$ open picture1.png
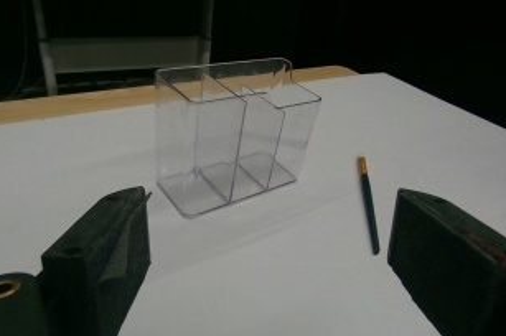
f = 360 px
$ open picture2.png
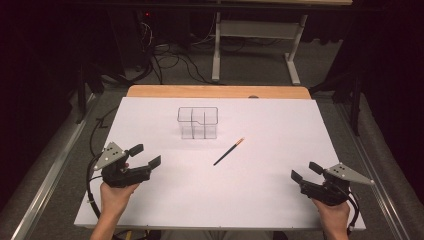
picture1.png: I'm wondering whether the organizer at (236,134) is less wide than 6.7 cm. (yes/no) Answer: no
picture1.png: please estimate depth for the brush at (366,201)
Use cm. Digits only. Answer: 33.9
